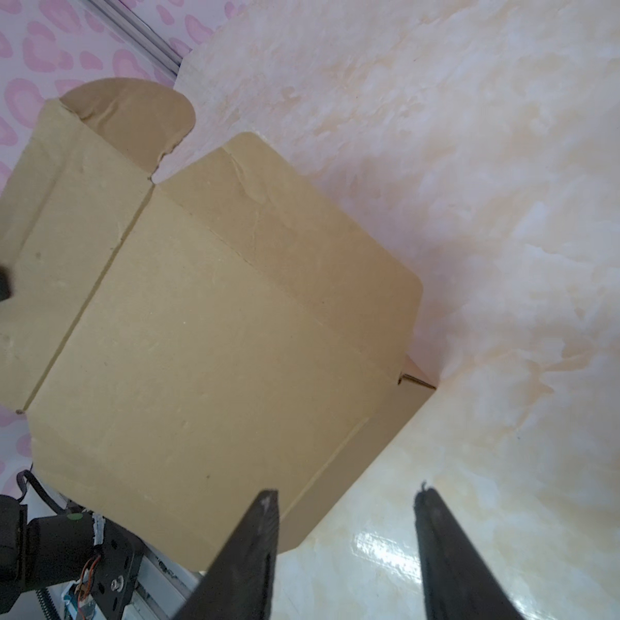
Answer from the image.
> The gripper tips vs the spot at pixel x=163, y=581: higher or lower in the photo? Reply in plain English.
In the photo, the gripper tips appear higher than the spot at pixel x=163, y=581.
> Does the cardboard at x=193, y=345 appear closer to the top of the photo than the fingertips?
Yes.
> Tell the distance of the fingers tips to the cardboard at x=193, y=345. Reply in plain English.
Around 110 millimeters to the cardboard at x=193, y=345.
